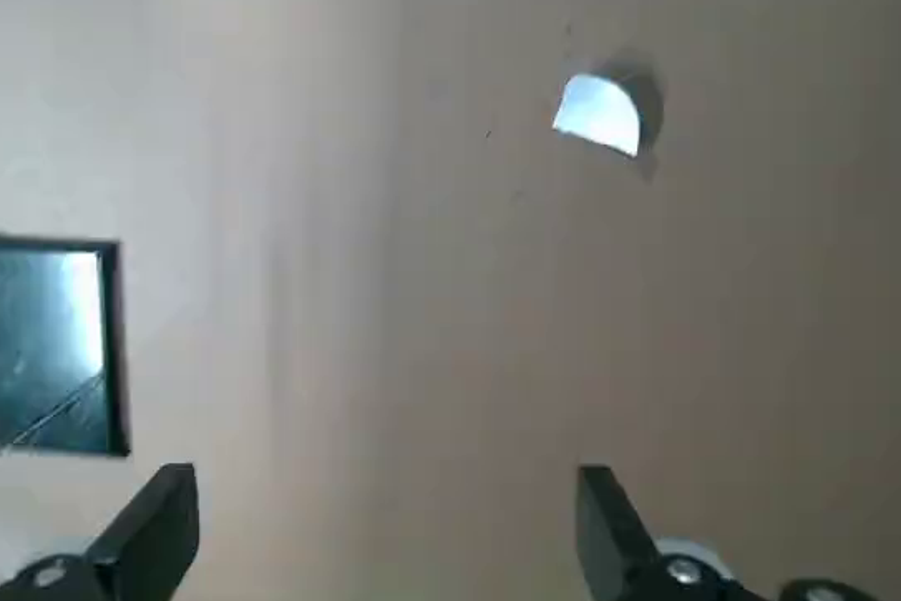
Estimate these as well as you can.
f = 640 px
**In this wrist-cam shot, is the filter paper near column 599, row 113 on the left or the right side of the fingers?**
right

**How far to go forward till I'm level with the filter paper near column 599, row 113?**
approximately 36.4 centimeters

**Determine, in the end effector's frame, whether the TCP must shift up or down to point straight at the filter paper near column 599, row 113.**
up

